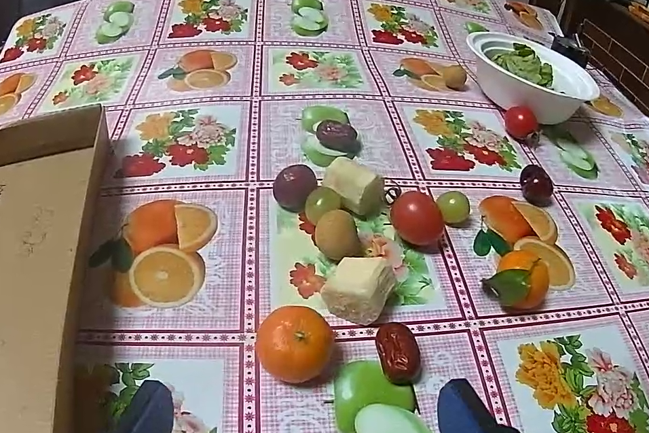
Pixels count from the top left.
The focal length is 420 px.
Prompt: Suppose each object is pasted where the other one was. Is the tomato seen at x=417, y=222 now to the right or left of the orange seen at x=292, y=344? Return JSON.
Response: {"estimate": "left"}

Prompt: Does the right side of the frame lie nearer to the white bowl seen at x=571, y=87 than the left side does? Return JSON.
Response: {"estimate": "yes"}

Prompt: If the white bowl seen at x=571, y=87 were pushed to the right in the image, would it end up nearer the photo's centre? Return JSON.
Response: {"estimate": "no"}

